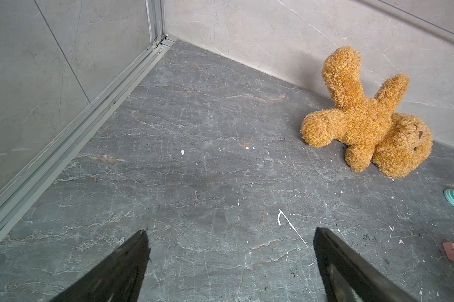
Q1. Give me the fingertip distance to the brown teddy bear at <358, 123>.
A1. approx. 16.0 inches

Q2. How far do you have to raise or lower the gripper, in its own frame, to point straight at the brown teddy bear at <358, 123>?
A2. down: 1.6 inches

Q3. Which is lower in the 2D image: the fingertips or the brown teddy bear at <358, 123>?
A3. the fingertips

